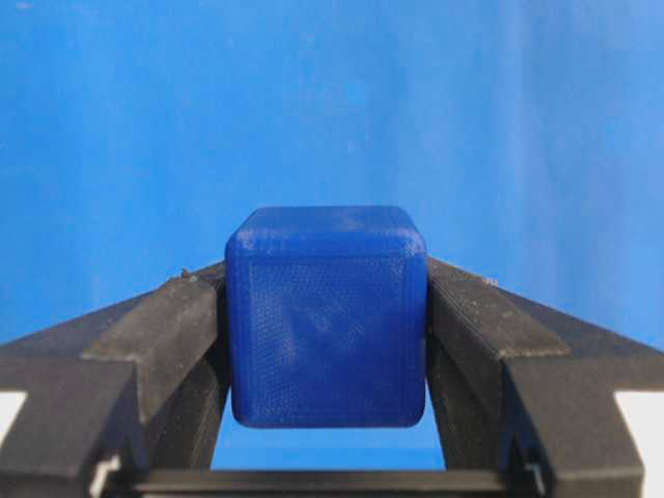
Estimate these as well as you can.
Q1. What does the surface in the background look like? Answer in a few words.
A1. A plain, bright blue surface

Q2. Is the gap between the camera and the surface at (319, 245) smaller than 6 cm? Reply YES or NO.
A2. NO.

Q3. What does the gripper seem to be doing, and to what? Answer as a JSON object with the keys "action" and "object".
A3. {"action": "gripping", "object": "dark-blue block"}

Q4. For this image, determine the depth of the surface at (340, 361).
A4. 13.1 cm.

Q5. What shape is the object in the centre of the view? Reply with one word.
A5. Cube

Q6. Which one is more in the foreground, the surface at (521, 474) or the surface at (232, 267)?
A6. The surface at (521, 474).

